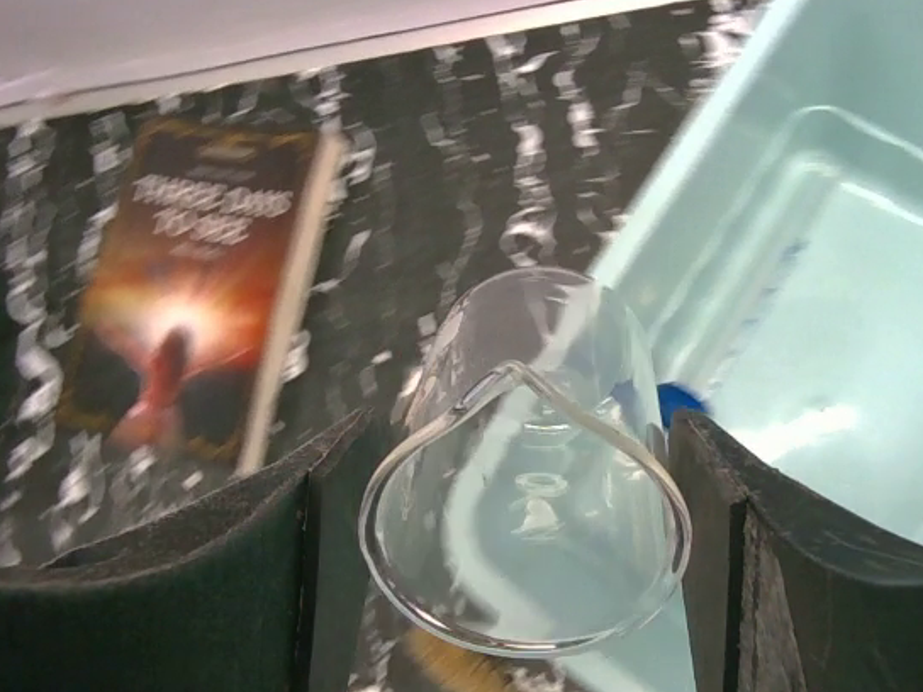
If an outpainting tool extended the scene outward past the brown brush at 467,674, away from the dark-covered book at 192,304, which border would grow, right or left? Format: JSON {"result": "right"}
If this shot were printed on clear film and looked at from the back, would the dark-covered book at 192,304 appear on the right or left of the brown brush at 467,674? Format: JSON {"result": "right"}
